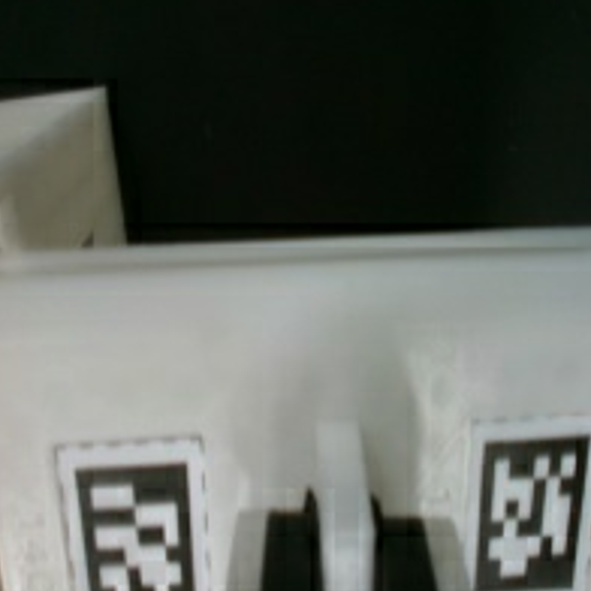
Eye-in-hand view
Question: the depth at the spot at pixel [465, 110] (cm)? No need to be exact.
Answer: About 13 centimetres.

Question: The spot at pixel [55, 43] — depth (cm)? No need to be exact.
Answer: About 13 centimetres.

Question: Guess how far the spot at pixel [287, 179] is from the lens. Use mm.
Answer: About 139 millimetres.

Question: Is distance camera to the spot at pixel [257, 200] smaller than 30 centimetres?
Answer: Yes.

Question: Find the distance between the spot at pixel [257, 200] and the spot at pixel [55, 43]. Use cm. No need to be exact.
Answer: About 6 centimetres.

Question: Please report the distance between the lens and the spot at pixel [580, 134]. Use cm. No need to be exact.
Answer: About 13 centimetres.

